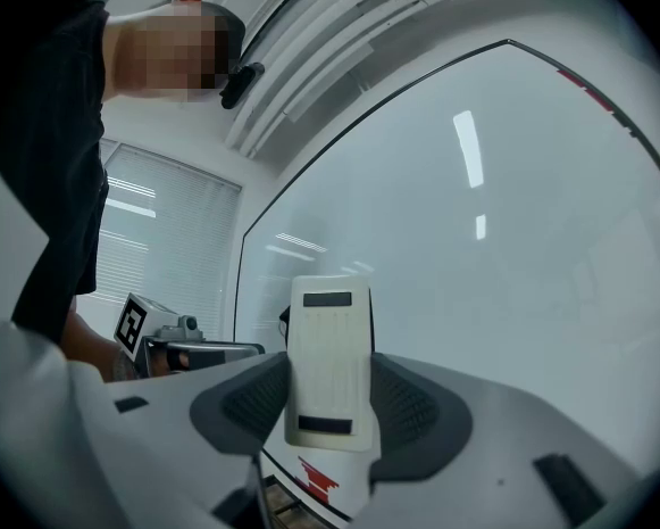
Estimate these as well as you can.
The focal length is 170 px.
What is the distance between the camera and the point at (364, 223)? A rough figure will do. Around 0.29m.
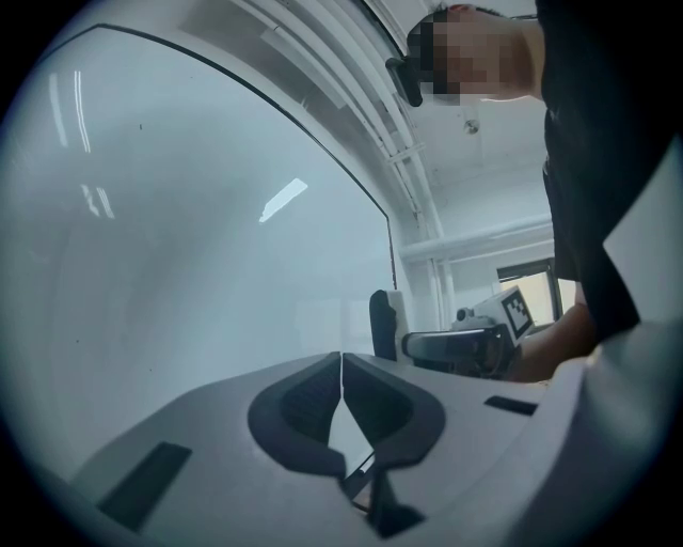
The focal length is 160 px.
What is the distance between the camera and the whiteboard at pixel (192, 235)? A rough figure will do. Around 0.14m.
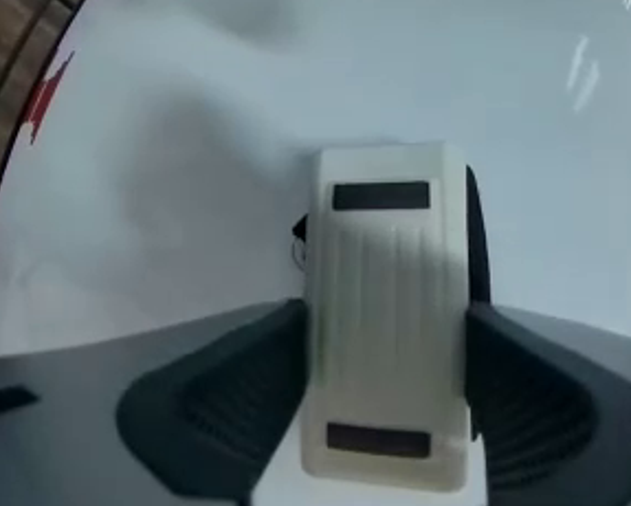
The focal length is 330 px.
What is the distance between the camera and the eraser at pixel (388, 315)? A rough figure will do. Around 0.10m.
